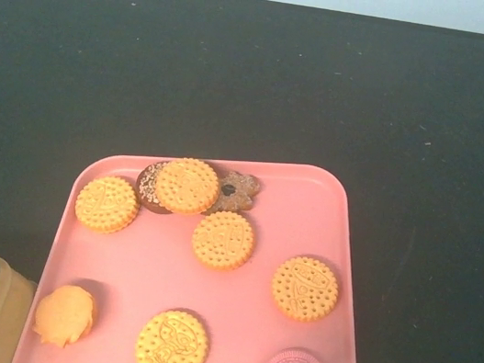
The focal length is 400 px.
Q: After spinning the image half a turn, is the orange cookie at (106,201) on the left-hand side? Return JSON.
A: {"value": "no"}
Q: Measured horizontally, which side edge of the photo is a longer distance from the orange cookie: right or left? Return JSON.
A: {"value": "right"}
